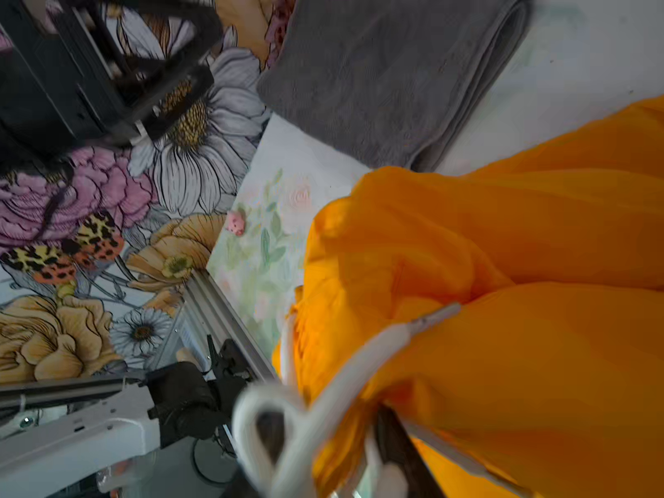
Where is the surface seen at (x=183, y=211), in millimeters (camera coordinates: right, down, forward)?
(-303, -69, 568)

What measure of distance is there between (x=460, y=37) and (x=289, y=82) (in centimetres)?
28.4

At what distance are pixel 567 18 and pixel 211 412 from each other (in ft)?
1.811

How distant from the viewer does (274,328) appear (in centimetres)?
44.0

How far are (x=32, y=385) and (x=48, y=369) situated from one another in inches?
1.24

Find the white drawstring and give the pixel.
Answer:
[370, 358]

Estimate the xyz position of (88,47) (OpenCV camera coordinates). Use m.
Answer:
(-0.118, -0.091, 0.139)

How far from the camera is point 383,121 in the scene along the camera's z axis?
1.167ft

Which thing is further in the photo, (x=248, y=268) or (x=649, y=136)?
(x=248, y=268)

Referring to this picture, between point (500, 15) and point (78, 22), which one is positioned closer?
point (78, 22)

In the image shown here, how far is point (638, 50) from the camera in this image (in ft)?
0.808

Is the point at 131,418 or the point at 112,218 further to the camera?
the point at 112,218

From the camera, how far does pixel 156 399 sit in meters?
0.319

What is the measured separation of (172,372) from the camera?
35.8 centimetres

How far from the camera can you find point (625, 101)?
243mm

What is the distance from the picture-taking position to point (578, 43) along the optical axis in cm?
27.4

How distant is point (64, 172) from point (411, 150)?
20.43 inches

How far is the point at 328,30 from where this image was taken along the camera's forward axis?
1.494 feet
